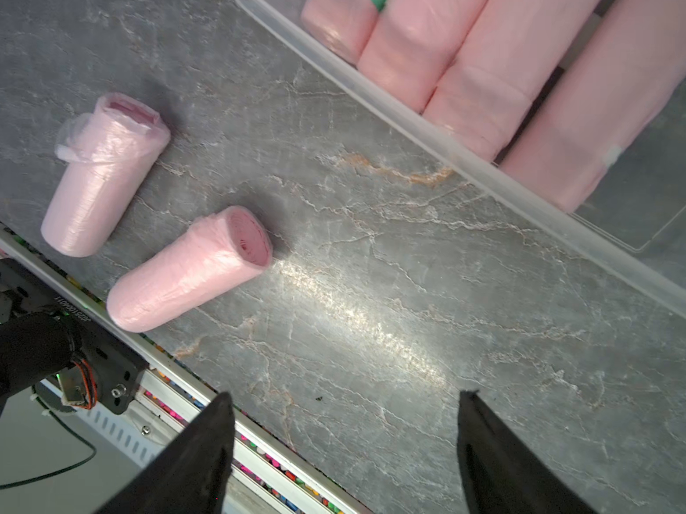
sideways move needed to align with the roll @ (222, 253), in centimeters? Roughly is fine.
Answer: Roughly 9 centimeters left.
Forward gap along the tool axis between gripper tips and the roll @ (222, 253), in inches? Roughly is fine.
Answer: The roll @ (222, 253) is 5 inches ahead.
